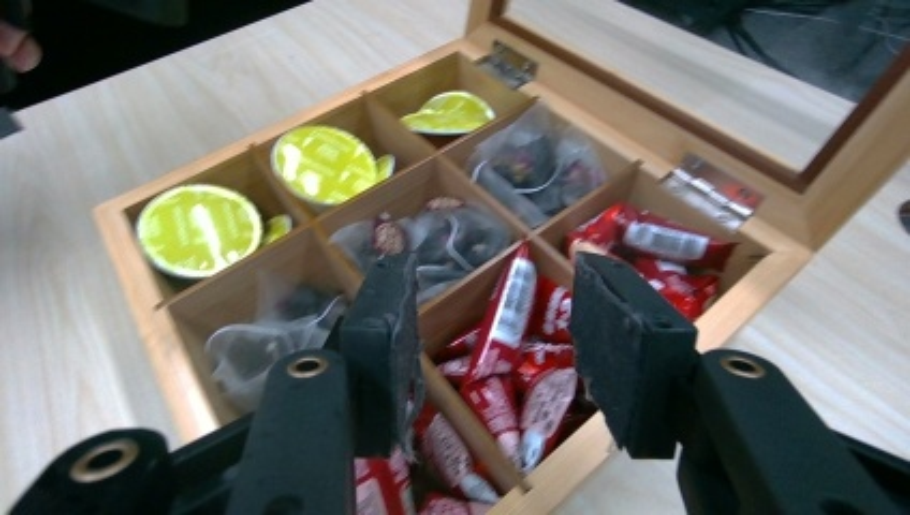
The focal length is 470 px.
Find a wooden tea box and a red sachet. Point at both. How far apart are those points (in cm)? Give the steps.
Wooden tea box: at (795, 198), depth ≈ 18.7 cm
Red sachet: at (496, 355), depth ≈ 17.4 cm
Difference across the image ≈ 13.6 cm
Depth difference = 18.7 − 17.4 = 1.3 cm
Distance = √(difference across the image² + depth difference²) = √(13.6² + 1.3²) = 13.7 cm
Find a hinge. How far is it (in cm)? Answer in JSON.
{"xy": [514, 69], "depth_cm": 27.4}
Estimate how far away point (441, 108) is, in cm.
29.0
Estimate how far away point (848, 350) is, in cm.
23.9
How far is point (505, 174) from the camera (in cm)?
23.4
